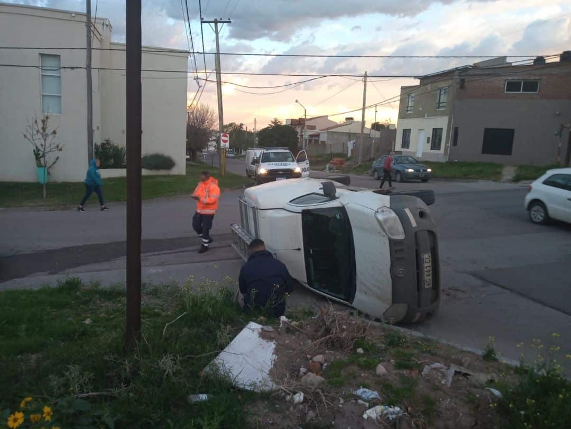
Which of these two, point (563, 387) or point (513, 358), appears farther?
point (513, 358)

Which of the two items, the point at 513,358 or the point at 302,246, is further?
the point at 302,246

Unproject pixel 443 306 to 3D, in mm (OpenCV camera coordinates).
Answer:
(2369, 1380, 6879)

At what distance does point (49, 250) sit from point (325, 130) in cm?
6572

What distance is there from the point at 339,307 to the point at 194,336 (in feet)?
7.88

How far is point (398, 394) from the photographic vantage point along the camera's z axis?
3465 mm

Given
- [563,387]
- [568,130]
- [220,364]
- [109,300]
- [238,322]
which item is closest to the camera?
[563,387]

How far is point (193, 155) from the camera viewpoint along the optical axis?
5153 centimetres

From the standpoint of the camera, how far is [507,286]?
310 inches

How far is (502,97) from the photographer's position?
100 feet

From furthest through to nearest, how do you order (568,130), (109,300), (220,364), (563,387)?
(568,130) → (109,300) → (220,364) → (563,387)

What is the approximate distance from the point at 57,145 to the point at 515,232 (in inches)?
747

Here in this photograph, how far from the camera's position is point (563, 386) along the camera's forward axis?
319cm

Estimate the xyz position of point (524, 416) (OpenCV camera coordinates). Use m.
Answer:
(1.53, 1.30, 2.96)

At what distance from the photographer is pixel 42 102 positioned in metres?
21.8

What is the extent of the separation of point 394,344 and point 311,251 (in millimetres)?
2279

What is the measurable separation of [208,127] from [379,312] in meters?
52.5

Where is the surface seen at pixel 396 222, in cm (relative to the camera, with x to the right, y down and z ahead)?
(133, 10, 551)

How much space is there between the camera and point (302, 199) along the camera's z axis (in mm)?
7070

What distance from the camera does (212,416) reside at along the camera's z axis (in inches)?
121

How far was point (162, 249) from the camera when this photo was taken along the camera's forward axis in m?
10.3

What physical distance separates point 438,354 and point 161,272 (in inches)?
216

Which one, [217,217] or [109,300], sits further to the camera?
[217,217]
